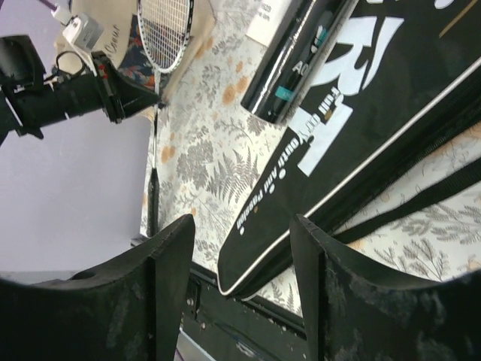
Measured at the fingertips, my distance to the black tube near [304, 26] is 0.312 m.
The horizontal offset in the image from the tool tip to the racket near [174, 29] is 0.104 m left.
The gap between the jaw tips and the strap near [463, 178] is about 0.232 m.
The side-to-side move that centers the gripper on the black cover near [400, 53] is 0.143 m right.
